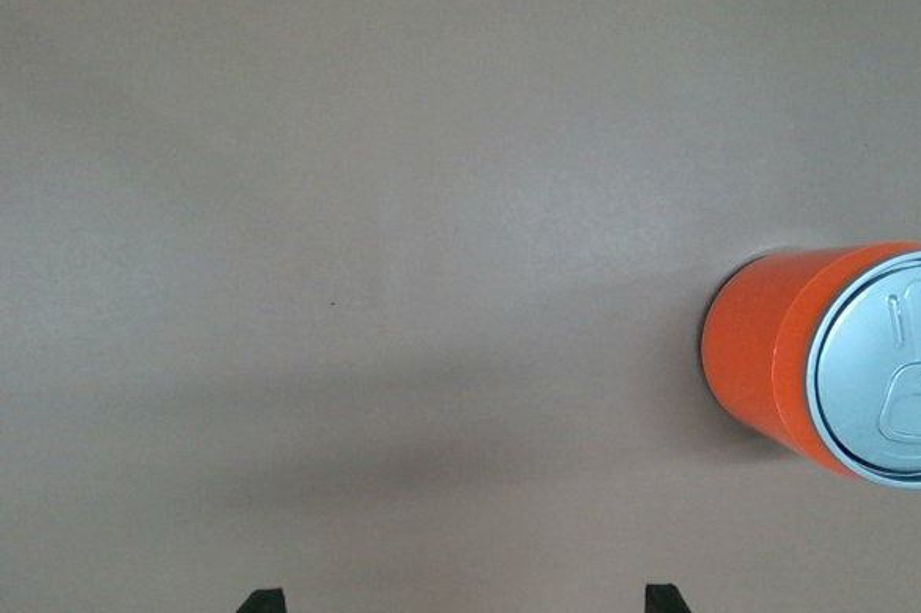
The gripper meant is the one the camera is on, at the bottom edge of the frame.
> How far forward must the end effector still travel before its fingertips draw even with the orange canister? Answer in centimetres.
25.2 cm.
> The orange canister, left or right of the fingertips, and how much? Answer in centimetres.
25.4 cm to the right.
